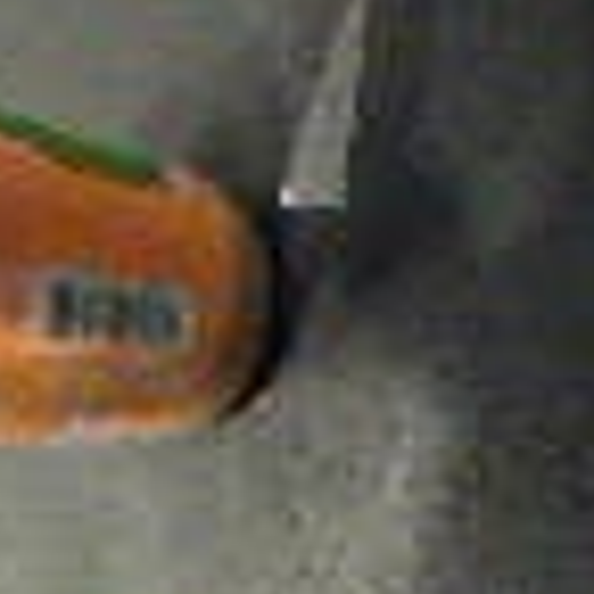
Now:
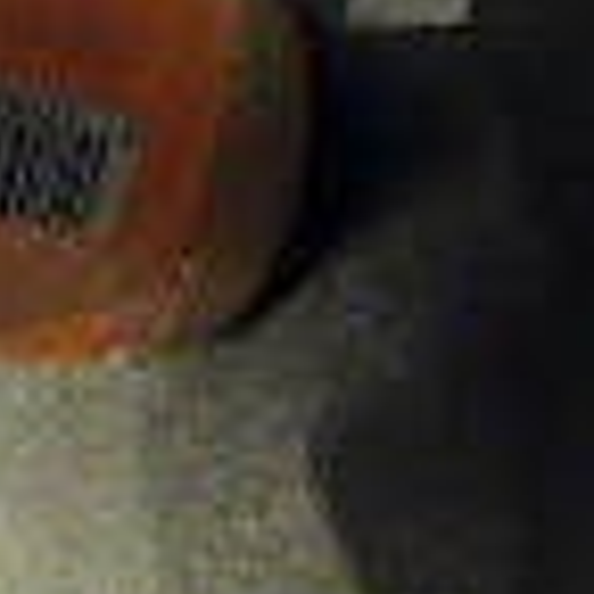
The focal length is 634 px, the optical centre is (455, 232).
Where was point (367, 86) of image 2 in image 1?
[302, 253]
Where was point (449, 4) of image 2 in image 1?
[344, 205]
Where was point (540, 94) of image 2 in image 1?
[393, 261]
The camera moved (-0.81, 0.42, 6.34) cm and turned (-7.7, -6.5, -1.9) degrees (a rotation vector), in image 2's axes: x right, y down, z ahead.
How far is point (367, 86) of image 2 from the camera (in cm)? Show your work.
Match in image 1: (302, 253)
Lens distortion: small
With the camera's turn undone = (302, 253) rotated by (7.7, 6.5, 1.9) degrees = (377, 164)
Disparity in y = 164 - 86 = 78 px
Pixels from centre = 164 - 232 = -68 px
Depth = (focal length * move down - pixels from centre * move ahead) / disparity = (634 * 0.42 - (-68) * 6.34) / 78 = (266.28 - (-431.12)) / 78 = 697.4 / 78 = 8.9 cm
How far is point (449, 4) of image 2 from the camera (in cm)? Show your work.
Match in image 1: (344, 205)
Lens distortion: too large to triangulate
Depth: about 8.3 cm
